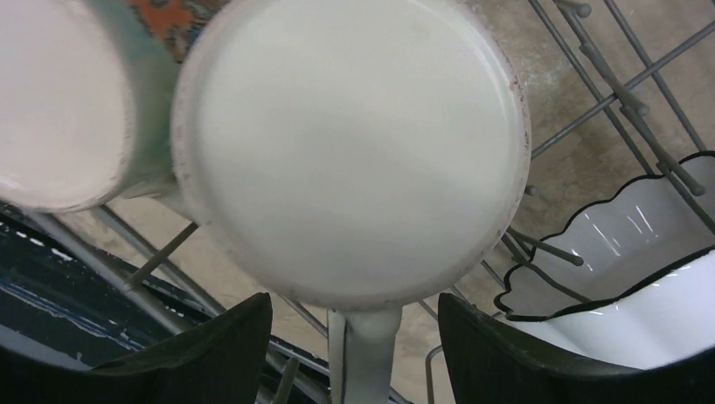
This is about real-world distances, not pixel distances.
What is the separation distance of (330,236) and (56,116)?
0.084 m

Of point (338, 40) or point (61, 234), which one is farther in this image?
point (61, 234)

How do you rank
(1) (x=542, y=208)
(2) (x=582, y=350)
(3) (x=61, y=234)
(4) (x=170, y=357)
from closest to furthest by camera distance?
1. (4) (x=170, y=357)
2. (2) (x=582, y=350)
3. (1) (x=542, y=208)
4. (3) (x=61, y=234)

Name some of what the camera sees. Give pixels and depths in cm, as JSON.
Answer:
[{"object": "white mug", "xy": [349, 139], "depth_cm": 10.5}]

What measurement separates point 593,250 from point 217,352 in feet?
0.856

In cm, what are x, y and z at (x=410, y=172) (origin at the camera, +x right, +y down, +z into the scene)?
(1.5, -0.8, 10.6)

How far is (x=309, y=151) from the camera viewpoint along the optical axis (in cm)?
10.5

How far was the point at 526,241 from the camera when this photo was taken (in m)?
0.280

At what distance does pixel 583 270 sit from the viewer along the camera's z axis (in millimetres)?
260

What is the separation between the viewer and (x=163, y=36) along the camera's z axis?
0.113m

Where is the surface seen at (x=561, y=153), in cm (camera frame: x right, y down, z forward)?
(14.2, -3.4, 26.2)

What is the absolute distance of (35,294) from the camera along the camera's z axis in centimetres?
35.1

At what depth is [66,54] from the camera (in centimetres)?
9.9

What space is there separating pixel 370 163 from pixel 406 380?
31.3 centimetres

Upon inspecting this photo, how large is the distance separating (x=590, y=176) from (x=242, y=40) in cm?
25.6

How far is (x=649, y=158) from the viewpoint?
0.255 metres

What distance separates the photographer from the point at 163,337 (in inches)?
14.03

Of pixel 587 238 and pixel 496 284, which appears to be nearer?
pixel 587 238
